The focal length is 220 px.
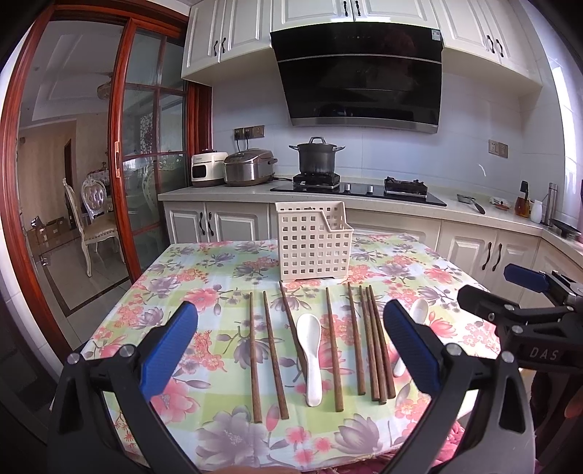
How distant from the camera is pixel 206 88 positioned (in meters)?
1.45

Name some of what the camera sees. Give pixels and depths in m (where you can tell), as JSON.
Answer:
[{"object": "white spoon", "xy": [311, 355], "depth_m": 0.255}, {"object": "black pot", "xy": [316, 158], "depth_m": 1.062}, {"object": "glass sliding door", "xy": [142, 153]}, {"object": "chair", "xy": [96, 226]}, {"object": "white perforated utensil basket", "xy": [314, 246], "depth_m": 0.432}, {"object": "floral tablecloth", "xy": [204, 291], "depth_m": 0.417}]

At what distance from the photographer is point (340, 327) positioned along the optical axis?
322 mm

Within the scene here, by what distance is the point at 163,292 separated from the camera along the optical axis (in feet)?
1.32

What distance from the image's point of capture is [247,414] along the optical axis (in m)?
0.19

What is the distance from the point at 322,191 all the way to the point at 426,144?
2.624 ft

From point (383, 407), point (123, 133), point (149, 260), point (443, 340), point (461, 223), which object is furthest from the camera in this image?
point (149, 260)

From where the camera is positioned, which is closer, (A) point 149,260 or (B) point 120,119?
(B) point 120,119

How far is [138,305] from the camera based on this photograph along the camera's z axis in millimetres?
354

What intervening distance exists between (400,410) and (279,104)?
5.410ft

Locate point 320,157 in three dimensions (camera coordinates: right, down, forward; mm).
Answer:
(150, -409, 1059)

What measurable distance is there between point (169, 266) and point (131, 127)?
1194 mm

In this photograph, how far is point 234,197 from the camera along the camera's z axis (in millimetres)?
1028

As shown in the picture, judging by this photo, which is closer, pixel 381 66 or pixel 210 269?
pixel 210 269

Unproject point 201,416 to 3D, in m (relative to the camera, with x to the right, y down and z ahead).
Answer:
(-0.098, 0.193, 0.176)

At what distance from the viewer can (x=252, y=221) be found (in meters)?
1.06

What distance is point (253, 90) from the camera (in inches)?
54.34

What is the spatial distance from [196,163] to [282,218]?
3.857ft
